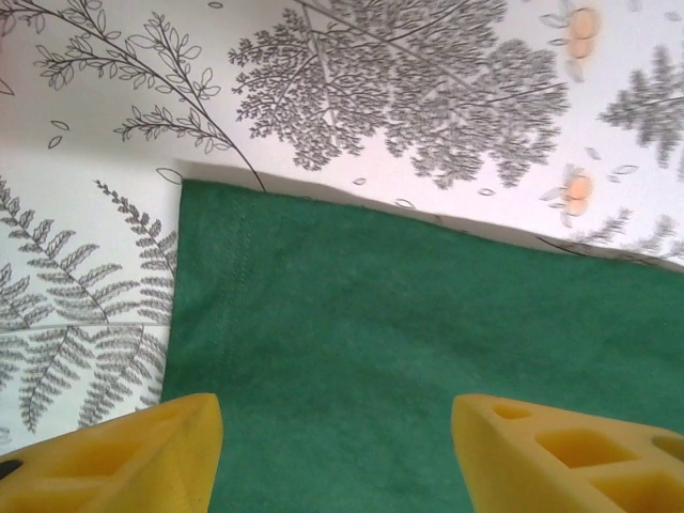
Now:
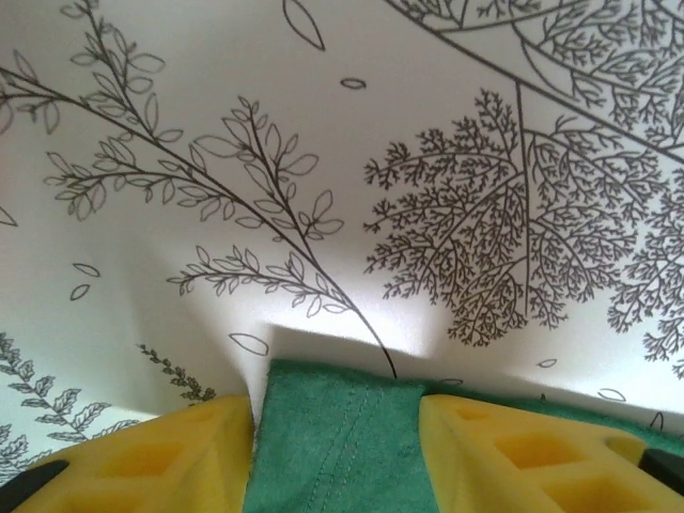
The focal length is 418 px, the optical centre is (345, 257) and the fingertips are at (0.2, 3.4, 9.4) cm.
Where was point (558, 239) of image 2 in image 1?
[345, 96]
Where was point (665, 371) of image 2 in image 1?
[430, 184]
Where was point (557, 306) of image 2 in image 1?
[355, 140]
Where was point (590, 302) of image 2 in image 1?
[374, 137]
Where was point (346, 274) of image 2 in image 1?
[226, 122]
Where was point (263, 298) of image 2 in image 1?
[176, 141]
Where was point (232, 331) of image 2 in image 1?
[158, 167]
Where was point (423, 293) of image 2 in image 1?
[274, 133]
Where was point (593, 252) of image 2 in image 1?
[368, 103]
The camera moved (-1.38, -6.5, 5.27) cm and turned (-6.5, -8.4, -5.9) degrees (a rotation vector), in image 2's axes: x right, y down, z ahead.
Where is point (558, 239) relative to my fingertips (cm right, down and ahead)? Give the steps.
Same point in image 1: (345, 96)
Lens distortion: small
Without the rotation = (345, 96) rotated by (6.5, 8.4, 5.9) degrees = (429, 40)
Disparity in y = 40 − 239 = -199 px
Pixels from centre = 40 − 257 = -217 px
Depth = (focal length × move down − pixels from centre × move ahead) / disparity = (418 × (-6.5) − (-217) × 5.27) / (-199) = (-2717 − (-1143.59)) / (-199) = -1573.41 / (-199) = 7.9 cm
Right of the camera = (x − centre x) × depth / focal length = (558 − 345) × 7.9 / 418 = 4.0 cm
Down from the camera = (y − centre y) × depth / focal length = (239 − 257) × 7.9 / 418 = -0.3 cm
From the fingertips = (right, down, depth) − fingertips = (4.0, -0.3, 7.9) − (0.2, 3.4, 9.4) = (3.8, -3.7, -1.5) cm
Between the fingers? no
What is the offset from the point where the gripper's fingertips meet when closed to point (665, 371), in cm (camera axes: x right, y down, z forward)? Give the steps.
Same point in image 1: (430, 184)
Lens distortion: small
Without the rotation = (430, 184) rotated by (6.5, 8.4, 5.9) degrees = (510, 143)
Disparity in y = 143 − 371 = -228 px
Pixels from centre = 143 − 257 = -114 px
Depth = (focal length × move down − pixels from centre × move ahead) / disparity = (418 × (-6.5) − (-114) × 5.27) / (-228) = (-2717 − (-600.78)) / (-228) = -2116.22 / (-228) = 9.3 cm
Right of the camera = (x − centre x) × depth / focal length = (665 − 345) × 9.3 / 418 = 7.1 cm
Down from the camera = (y − centre y) × depth / focal length = (371 − 257) × 9.3 / 418 = 2.5 cm
From the fingertips = (right, down, depth) − fingertips = (7.1, 2.5, 9.3) − (0.2, 3.4, 9.4) = (6.9, -0.9, -0.1) cm
Between the fingers? no
